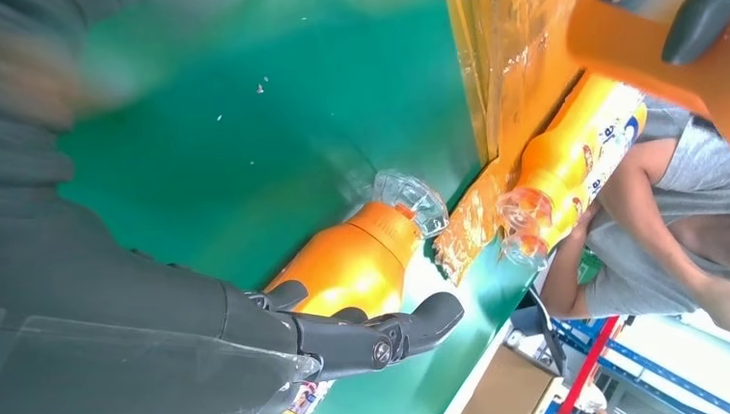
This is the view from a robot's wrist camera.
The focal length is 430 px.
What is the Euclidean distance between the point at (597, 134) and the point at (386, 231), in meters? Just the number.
0.386
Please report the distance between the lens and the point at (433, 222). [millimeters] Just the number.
322
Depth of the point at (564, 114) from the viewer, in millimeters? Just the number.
547
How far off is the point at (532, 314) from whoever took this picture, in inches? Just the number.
34.1
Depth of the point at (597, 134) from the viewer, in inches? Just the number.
21.4
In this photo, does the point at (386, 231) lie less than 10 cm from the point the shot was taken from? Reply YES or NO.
NO
